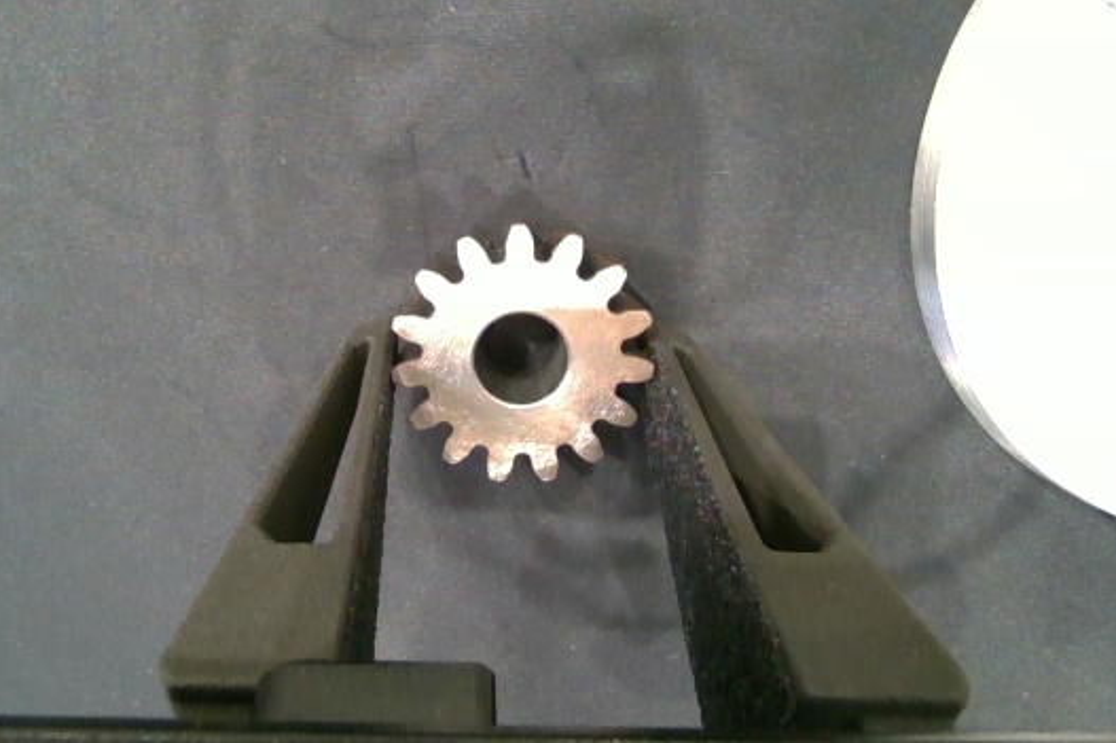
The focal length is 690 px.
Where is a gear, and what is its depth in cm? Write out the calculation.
Pixel: (522, 365)
Opposite edges: (517, 225), (527, 455)
Apparent span = √((527 - 517)² + (455 - 225)²) = 230 px
Actual span ≈ 3.9 cm
Distance from the camera = focal length · actual span / apparent span = 690 · 3.9 / 230 = 11.7 cm
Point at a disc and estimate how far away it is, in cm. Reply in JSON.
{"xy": [1023, 174], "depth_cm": 11.4}
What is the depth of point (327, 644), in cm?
6.6
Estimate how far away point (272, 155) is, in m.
0.127
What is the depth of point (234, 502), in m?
0.145
